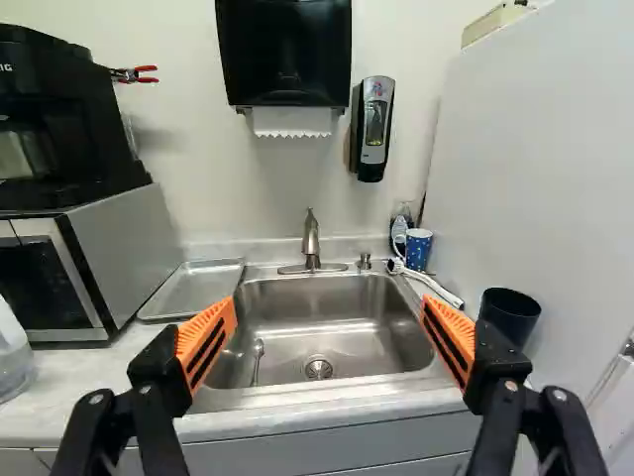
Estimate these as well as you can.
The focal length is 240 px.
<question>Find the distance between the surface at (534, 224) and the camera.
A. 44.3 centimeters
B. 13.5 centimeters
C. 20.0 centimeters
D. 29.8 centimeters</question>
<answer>A. 44.3 centimeters</answer>
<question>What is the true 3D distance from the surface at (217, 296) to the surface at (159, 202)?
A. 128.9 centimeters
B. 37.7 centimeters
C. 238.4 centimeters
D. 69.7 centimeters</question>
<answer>B. 37.7 centimeters</answer>
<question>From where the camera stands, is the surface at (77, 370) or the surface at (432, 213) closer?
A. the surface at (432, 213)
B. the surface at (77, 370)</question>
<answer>B. the surface at (77, 370)</answer>
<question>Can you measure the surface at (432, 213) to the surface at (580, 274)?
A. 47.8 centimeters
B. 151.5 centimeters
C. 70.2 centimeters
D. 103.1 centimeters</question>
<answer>A. 47.8 centimeters</answer>
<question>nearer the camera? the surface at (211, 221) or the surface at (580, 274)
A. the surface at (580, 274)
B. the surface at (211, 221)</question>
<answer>A. the surface at (580, 274)</answer>
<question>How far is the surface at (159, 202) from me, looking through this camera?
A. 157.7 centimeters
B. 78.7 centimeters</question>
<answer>B. 78.7 centimeters</answer>
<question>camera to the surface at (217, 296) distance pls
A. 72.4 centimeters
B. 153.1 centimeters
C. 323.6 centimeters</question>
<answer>A. 72.4 centimeters</answer>
